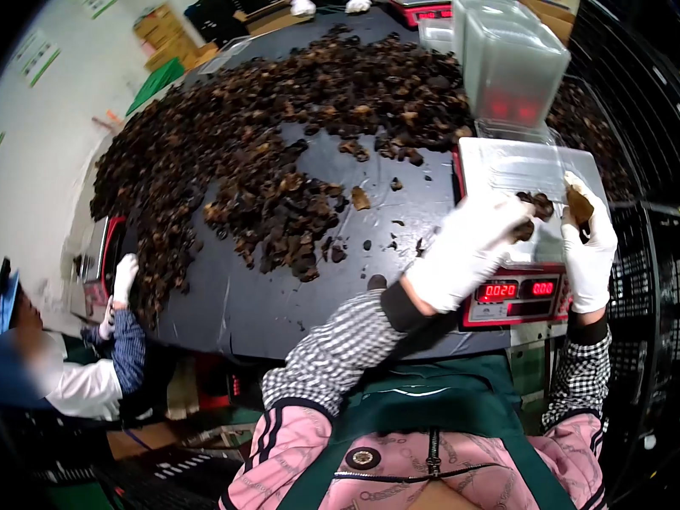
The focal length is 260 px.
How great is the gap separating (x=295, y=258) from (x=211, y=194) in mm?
326

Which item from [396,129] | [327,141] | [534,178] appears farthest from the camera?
[327,141]

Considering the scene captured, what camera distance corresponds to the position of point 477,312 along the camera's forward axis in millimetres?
358

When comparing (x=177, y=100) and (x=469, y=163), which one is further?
(x=177, y=100)

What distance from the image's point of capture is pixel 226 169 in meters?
0.570

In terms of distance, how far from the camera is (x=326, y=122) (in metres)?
0.546

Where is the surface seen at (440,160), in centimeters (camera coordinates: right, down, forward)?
(20.2, -19.3, 47.9)

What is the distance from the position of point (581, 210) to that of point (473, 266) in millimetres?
137

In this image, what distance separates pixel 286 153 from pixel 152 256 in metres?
0.447

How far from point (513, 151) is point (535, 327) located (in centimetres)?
31.5

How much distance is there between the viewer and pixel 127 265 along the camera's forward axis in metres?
0.578

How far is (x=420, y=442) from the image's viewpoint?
0.197 meters

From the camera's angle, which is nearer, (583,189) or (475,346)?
(583,189)

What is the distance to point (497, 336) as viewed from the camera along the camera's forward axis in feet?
1.242

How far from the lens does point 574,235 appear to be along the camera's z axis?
19.3cm

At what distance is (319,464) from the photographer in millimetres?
191

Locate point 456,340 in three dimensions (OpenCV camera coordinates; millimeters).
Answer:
(197, 148, 398)

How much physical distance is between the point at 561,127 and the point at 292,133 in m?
0.766

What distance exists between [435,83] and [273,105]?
41.9 centimetres

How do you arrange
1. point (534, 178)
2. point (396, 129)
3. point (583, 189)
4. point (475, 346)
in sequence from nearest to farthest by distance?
point (583, 189) → point (534, 178) → point (475, 346) → point (396, 129)

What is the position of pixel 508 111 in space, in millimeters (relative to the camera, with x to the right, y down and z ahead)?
(375, -327, 432)

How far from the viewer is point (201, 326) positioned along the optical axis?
20.67 inches

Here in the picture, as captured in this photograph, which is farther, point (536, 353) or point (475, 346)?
point (536, 353)
